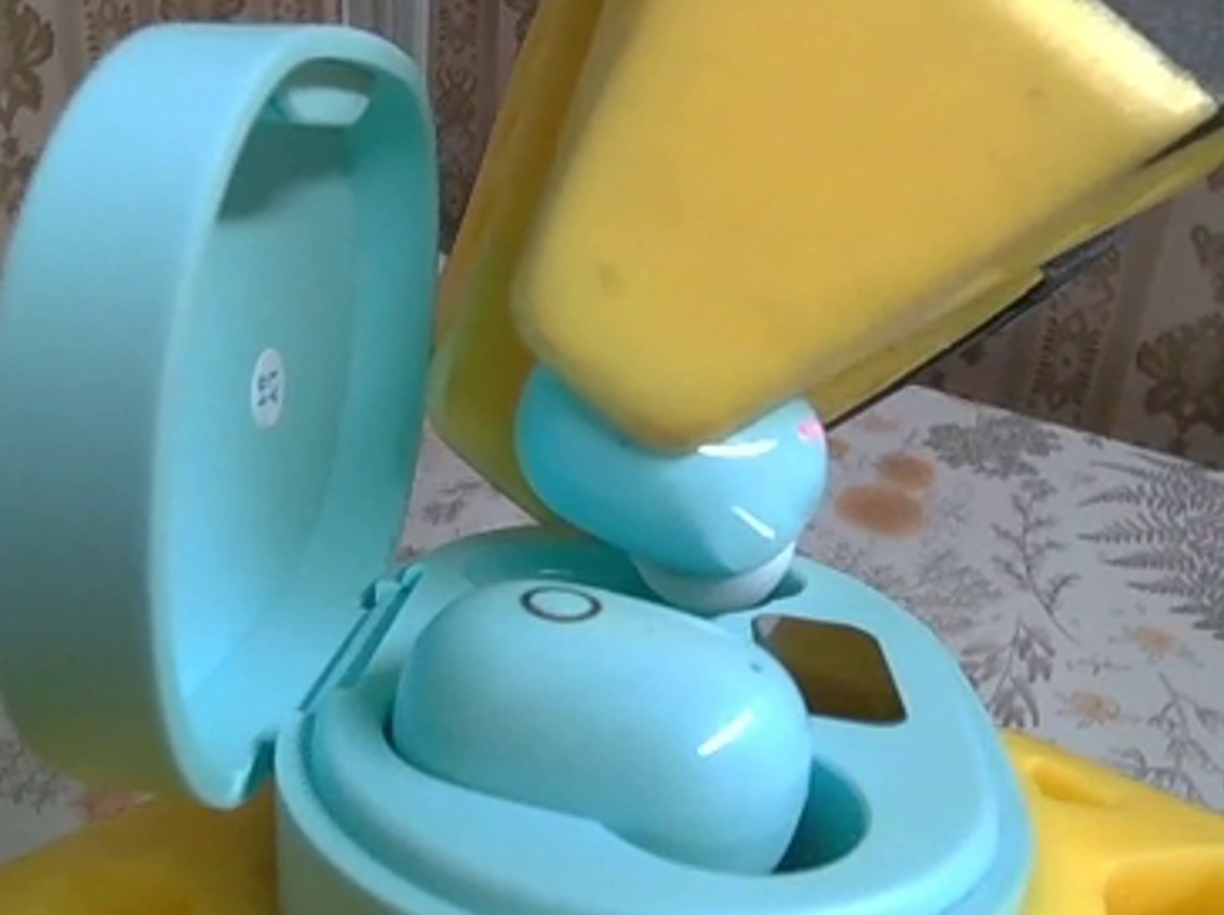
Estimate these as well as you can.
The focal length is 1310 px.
### Which is nearer in depth, the half-hidden empty socket located at (829, 668) or the seated earbud located at (605, 722)? Tell me briefly.
The seated earbud is in front.

### Actual length of the seated earbud located at (605, 722), please. Tell me briefly.
I make the seated earbud located at (605, 722) about 1.9cm.

### What distance is the open teal charging case located at (897, 856) from the camera at? Tell me briefly.
Close to 5.7cm.

